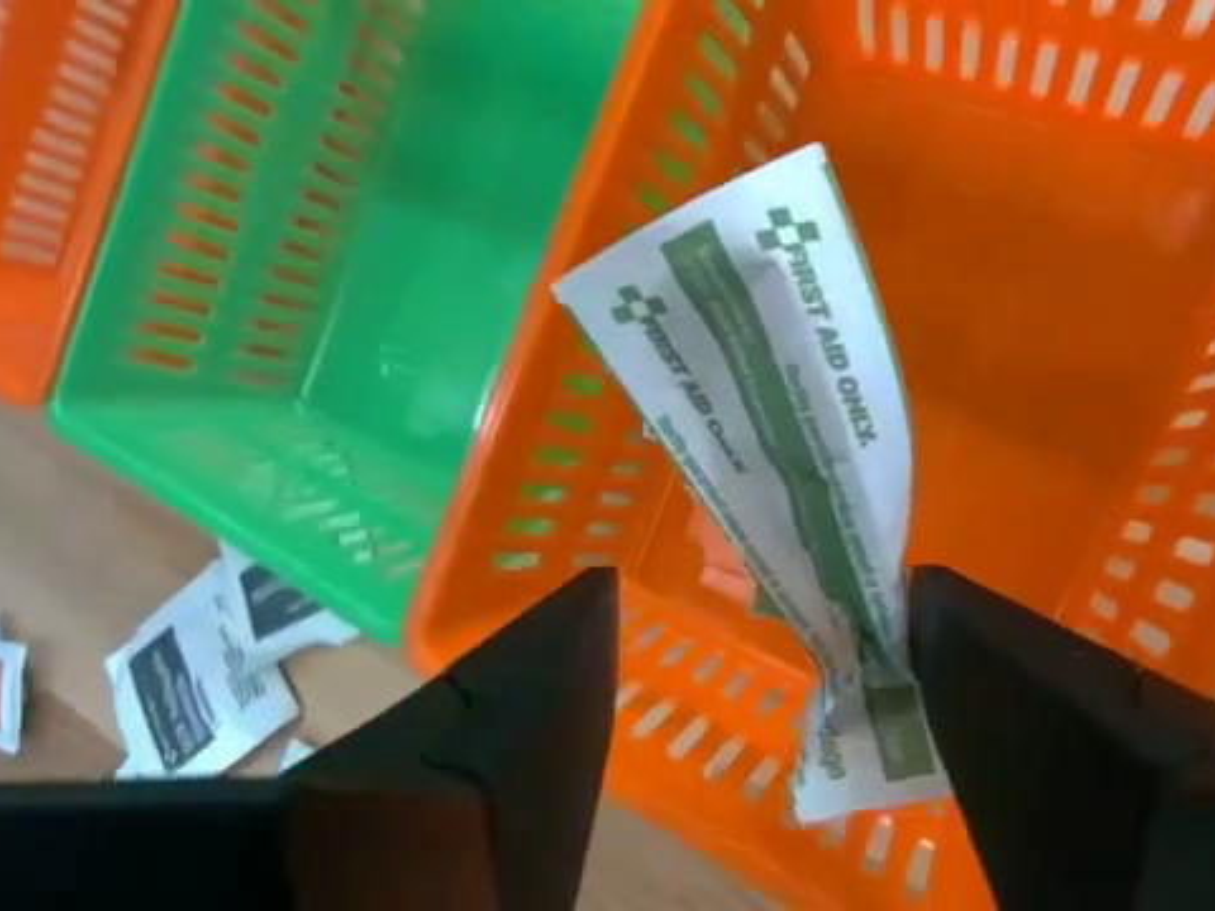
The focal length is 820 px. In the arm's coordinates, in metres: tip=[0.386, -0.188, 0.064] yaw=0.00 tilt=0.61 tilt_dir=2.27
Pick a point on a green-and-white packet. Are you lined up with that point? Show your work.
Green-and-white packet: pixel (773, 380)
Going straight down, the gripper lands at: (777, 598)
Offset right in the image ≈ 0.005 m
Offset up in the image ≈ 0.026 m
Image right, in the arm's axes = (cos(yaw), sin(yaw)) = (cos(0.00), sin(0.00)) = (1.000, 0.000)
Image up, in the arm's axes = (-sin(yaw), cos(yaw)) = (0.000, 1.000)
Move = offset right × image right + offset up × image up = 0.005 × (1.000, 0.000) + 0.026 × (0.000, 1.000) = (0.005, 0.026) m
New position = tip + move = (0.386, -0.188) + (0.005, 0.026) = (0.391, -0.162) m
Length of the move = √(0.005² + 0.026²) = 0.026 m
Lined up (within 0.02 m)? 0.026 ≥ 0.02, so no
